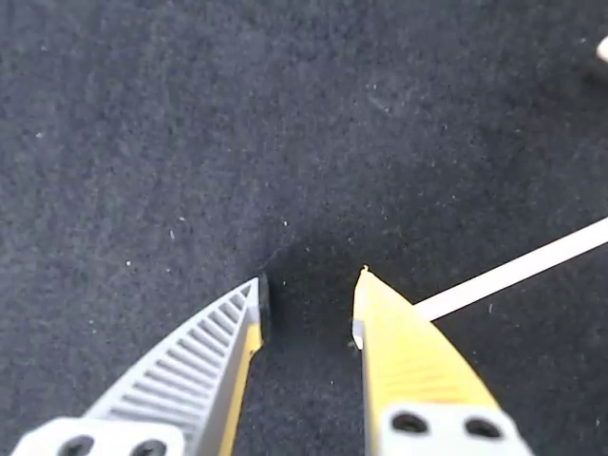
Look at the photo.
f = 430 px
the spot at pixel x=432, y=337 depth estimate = 3.8 in
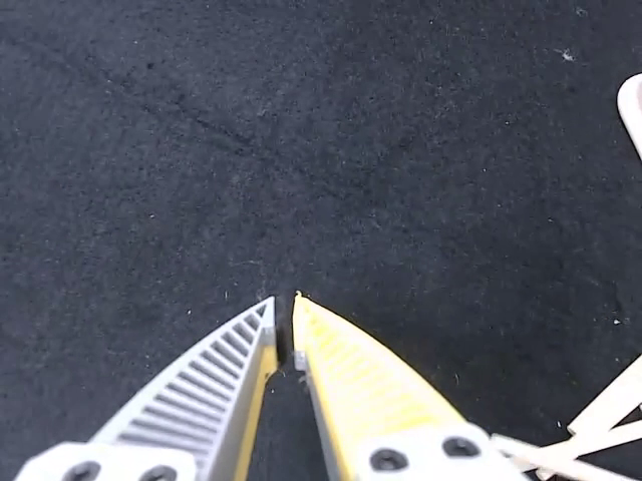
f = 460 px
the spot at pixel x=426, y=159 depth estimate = 7.7 in
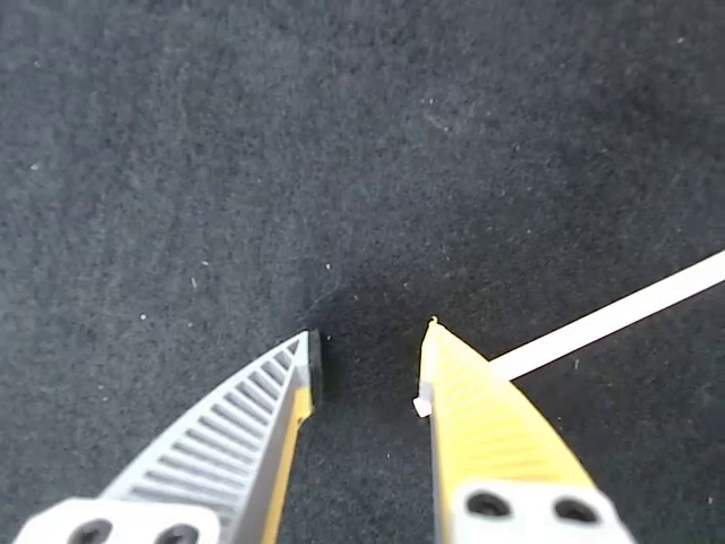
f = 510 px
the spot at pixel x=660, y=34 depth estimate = 4.3 in
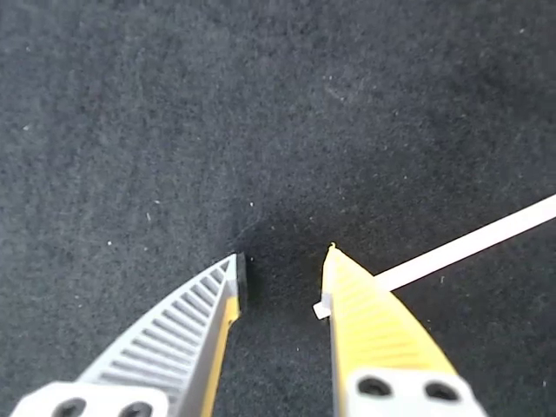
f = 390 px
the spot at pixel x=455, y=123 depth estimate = 4.5 in
